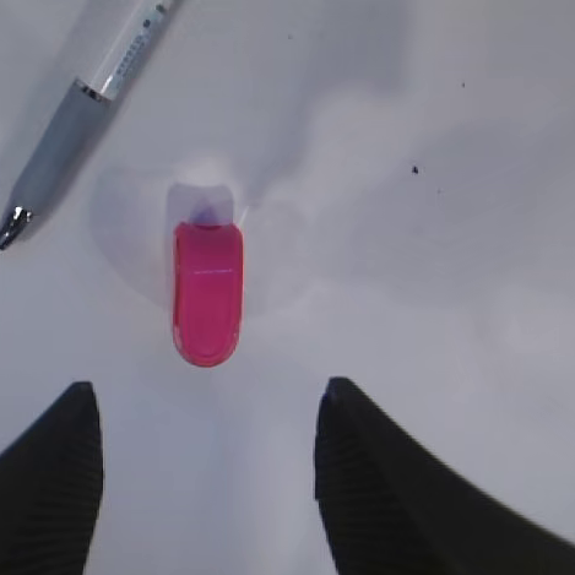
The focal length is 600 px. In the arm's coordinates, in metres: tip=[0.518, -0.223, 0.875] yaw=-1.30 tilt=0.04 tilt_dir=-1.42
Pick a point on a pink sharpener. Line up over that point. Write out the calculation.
Pink sharpener: at (206, 291)
Going straight down, the gripper lands at: (195, 289)
Gap right in the image: about 0.003 m
Gap up in the image: about -0.001 m
Image right, in the arm's axes = (cos(yaw), sin(yaw)) = (cos(-1.30), sin(-1.30)) = (0.267, -0.964)
Image up, in the arm's axes = (-sin(yaw), cos(yaw)) = (0.964, 0.267)
Move = gap right * image right + gap up * image up = 0.003 * (0.267, -0.964) + (-0.001) * (0.964, 0.267) = (0.000, -0.003) m
New position = tip + move = (0.518, -0.223) + (0.000, -0.003) = (0.518, -0.226) m
Length of the move = sqrt(0.000^2 + (-0.003)^2) = 0.003 m
Lined up before moving (within 0.02 m)? 0.003 < 0.02, so yes
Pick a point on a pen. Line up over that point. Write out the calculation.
Pen: at (63, 147)
Going straight down, the gripper lands at: (195, 289)
Gap right in the image: about -0.037 m
Gap up in the image: about 0.033 m
Image right, in the arm's axes = (cos(yaw), sin(yaw)) = (cos(-1.30), sin(-1.30)) = (0.267, -0.964)
Image up, in the arm's axes = (-sin(yaw), cos(yaw)) = (0.964, 0.267)
Move = gap right * image right + gap up * image up = -0.037 * (0.267, -0.964) + 0.033 * (0.964, 0.267) = (0.022, 0.044) m
New position = tip + move = (0.518, -0.223) + (0.022, 0.044) = (0.540, -0.179) m
Length of the move = sqrt(0.022^2 + 0.044^2) = 0.049 m
Lined up before moving (within 0.02 m)? 0.049 >= 0.02, so no
